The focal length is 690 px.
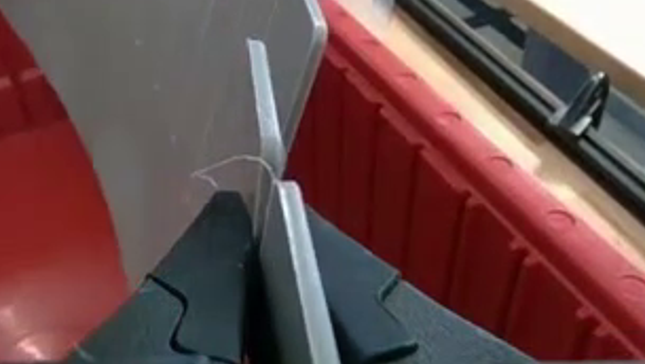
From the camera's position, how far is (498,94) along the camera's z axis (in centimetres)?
63.6

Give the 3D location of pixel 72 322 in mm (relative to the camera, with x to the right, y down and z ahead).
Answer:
(-165, 94, 445)

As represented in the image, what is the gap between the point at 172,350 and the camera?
61 mm

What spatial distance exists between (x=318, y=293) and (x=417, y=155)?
0.814 feet

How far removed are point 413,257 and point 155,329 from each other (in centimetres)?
27.7

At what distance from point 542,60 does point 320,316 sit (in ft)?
2.114

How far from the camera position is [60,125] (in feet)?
1.935

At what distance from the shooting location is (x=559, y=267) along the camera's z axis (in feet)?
0.872

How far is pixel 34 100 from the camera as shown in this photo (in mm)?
587

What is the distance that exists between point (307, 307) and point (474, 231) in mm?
232

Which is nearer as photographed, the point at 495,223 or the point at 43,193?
the point at 495,223

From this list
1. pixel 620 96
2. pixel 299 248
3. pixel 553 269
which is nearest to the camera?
pixel 299 248

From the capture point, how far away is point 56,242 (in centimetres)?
49.3

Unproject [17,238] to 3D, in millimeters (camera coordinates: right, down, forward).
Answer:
(-229, 44, 494)

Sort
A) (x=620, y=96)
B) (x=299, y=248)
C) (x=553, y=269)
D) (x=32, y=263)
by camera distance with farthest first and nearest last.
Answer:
(x=620, y=96) > (x=32, y=263) > (x=553, y=269) > (x=299, y=248)

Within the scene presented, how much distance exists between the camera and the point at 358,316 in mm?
70

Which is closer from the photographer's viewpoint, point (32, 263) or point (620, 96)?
point (32, 263)

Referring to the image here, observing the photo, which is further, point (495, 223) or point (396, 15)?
point (396, 15)

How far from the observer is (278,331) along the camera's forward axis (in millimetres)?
82

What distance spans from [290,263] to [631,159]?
1.756 ft

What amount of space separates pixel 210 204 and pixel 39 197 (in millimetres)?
477

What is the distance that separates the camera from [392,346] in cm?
6.5

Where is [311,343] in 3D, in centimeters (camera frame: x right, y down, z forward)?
(-0.1, 1.5, 6.8)
